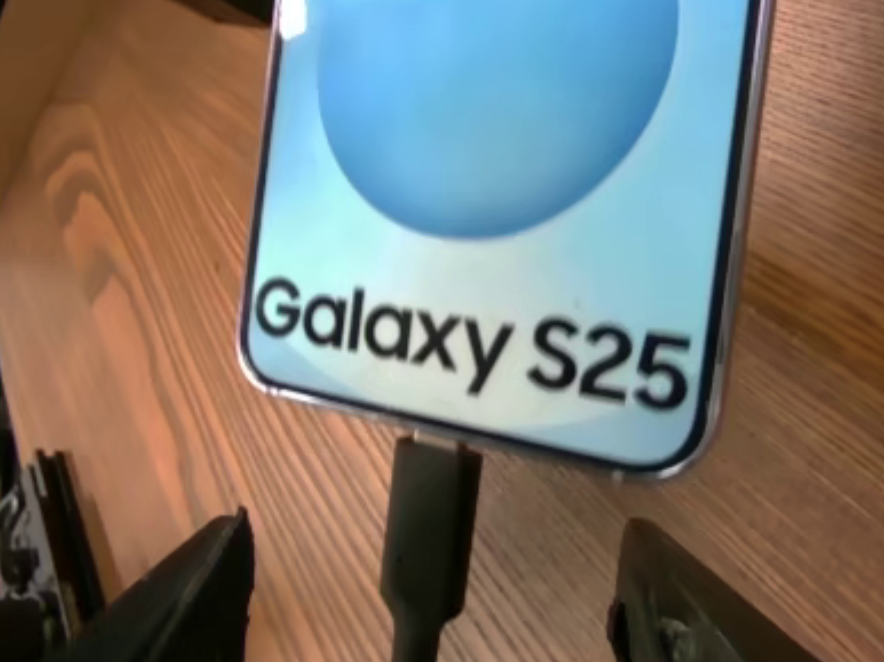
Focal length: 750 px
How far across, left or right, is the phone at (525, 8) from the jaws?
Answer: 11 millimetres to the right.
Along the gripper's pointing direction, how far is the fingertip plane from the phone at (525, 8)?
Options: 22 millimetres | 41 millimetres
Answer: 22 millimetres
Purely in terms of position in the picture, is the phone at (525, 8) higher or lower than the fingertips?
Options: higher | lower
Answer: higher
